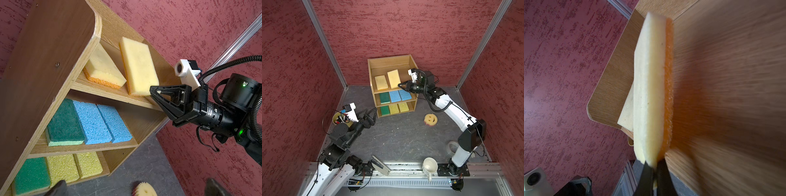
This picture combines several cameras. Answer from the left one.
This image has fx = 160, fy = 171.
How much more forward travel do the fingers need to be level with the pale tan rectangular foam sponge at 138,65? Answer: Estimated 26.6 cm.
